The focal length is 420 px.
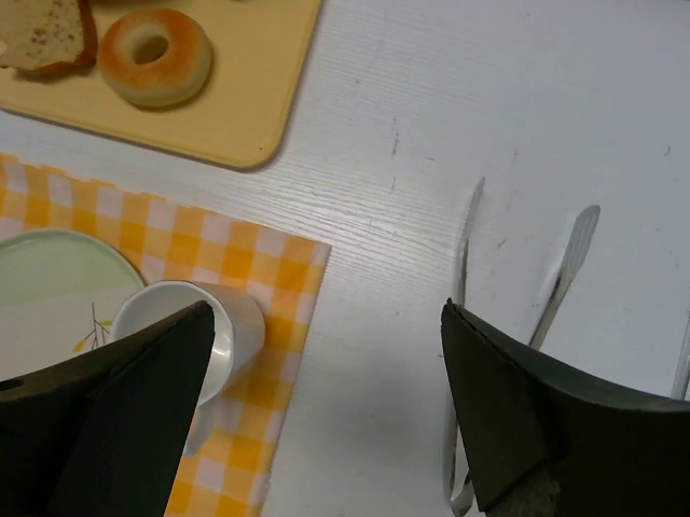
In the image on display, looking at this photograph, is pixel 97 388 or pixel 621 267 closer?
pixel 97 388

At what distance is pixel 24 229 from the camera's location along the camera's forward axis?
393 millimetres

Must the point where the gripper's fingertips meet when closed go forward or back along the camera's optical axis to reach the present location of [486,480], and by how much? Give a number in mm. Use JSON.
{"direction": "back", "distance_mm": 46}

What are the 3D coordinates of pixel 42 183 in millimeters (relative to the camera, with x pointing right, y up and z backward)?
(-279, 75, -384)

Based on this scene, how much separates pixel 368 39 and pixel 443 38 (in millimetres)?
68

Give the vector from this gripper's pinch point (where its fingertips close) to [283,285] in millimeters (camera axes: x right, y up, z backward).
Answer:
(-48, -2, -221)

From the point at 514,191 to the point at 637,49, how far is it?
16.6 centimetres

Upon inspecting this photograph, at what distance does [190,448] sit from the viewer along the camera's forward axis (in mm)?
363

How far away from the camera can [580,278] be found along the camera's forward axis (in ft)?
1.179

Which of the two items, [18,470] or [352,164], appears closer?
[18,470]

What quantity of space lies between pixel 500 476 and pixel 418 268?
279mm

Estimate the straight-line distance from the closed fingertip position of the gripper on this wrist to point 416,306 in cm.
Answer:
22.9

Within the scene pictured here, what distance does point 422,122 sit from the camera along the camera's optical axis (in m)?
0.376

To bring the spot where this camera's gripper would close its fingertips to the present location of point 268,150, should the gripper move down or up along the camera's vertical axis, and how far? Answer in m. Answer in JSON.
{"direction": "up", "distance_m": 0.119}

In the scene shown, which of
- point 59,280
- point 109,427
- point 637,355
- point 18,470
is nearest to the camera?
point 18,470

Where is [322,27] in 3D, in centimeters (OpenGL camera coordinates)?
(-2.1, 22.0, -38.7)

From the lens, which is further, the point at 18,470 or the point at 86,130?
the point at 86,130

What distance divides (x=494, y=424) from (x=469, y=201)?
296mm

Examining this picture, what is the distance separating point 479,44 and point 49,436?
0.419 m

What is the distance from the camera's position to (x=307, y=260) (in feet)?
1.213

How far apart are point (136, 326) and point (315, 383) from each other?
15.9 centimetres

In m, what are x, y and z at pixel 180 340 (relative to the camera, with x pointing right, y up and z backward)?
(-0.047, -0.021, -0.119)

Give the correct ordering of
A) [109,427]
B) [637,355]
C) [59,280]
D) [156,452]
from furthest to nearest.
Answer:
[59,280] > [637,355] > [156,452] > [109,427]

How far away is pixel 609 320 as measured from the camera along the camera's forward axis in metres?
0.356

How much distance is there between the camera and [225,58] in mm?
390

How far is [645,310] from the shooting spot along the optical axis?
354 mm

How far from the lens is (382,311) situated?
36.9 cm
